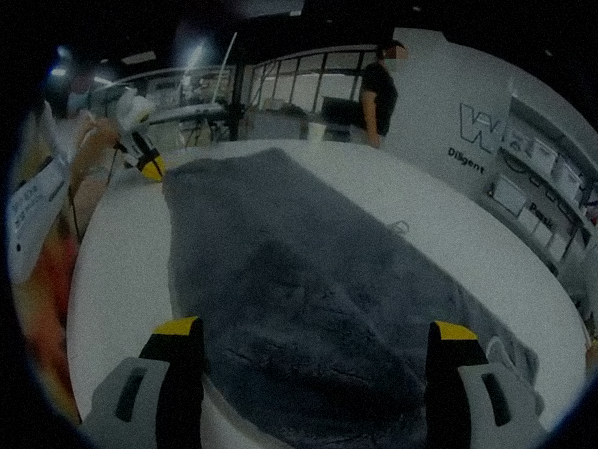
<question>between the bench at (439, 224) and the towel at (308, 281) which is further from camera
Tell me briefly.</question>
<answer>The more distant is the bench.</answer>
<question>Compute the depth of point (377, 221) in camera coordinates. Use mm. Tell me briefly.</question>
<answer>308 millimeters.</answer>
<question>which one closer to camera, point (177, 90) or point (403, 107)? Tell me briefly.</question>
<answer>Point (403, 107), it seems.</answer>
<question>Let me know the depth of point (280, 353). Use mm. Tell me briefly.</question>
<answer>Roughly 124 millimeters.</answer>
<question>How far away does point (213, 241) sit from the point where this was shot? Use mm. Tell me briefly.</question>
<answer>It's about 204 millimeters away.</answer>
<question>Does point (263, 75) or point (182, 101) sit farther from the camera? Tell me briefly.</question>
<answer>Point (263, 75), it's more distant.</answer>
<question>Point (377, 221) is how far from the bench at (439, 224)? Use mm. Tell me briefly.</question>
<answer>Around 179 millimeters.</answer>
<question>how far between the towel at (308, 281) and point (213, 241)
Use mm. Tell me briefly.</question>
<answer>Approximately 115 millimeters.</answer>
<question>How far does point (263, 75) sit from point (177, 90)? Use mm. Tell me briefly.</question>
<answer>approx 2566 millimeters</answer>
